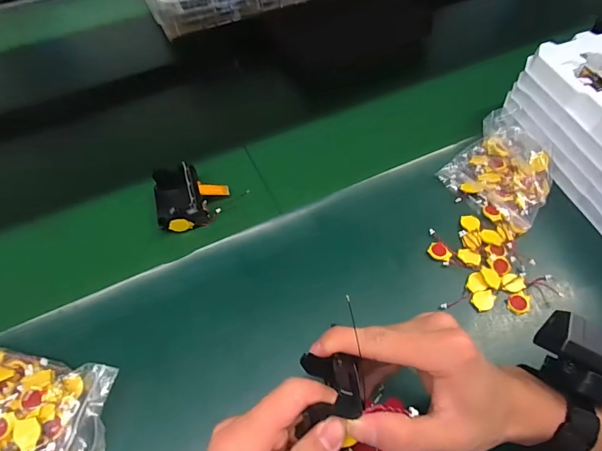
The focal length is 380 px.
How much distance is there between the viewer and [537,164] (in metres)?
0.419

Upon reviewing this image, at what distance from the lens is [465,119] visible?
2.027 ft

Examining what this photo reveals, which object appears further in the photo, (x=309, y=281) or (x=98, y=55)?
(x=98, y=55)

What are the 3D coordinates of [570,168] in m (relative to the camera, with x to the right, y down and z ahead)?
(0.303, -0.063, 0.402)

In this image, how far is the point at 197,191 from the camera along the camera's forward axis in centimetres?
42.1

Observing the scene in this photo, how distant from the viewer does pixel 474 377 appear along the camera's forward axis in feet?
0.678

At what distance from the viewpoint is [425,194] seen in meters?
0.415

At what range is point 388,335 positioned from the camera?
8.64 inches

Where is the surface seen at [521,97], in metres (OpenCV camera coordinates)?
(0.266, -0.153, 0.441)

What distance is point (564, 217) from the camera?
0.420m

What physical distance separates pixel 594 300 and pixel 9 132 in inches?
32.24

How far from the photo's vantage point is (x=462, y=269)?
371 millimetres

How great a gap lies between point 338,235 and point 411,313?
110 millimetres

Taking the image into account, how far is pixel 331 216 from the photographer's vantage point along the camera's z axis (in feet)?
1.322

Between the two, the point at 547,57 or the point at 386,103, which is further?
the point at 386,103

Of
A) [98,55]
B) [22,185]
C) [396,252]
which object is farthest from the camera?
[98,55]

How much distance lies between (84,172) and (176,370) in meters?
0.463

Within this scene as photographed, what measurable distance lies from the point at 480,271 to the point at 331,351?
216 millimetres

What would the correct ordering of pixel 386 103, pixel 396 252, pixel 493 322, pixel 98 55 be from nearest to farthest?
pixel 493 322 → pixel 396 252 → pixel 386 103 → pixel 98 55

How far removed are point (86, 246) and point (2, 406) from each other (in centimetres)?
41.3

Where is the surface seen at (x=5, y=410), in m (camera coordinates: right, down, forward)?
(-0.223, 0.142, 0.296)

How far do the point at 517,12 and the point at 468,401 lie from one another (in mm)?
1445
